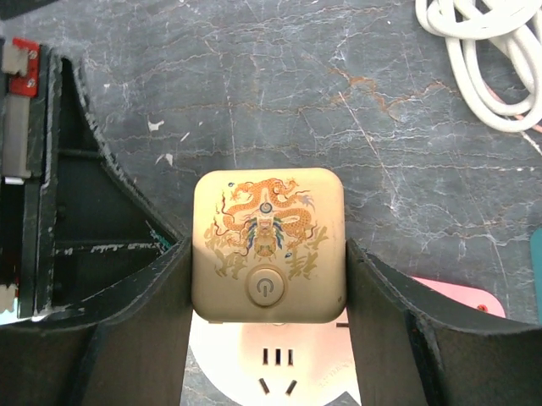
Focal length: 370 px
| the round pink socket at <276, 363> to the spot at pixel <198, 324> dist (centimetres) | 4.5 |
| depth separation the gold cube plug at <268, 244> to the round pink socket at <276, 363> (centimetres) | 5.4 |
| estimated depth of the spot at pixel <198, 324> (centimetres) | 19.1 |
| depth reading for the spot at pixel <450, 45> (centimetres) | 21.1 |
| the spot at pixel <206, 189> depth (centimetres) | 13.5 |
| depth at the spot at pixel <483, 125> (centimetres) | 21.9 |
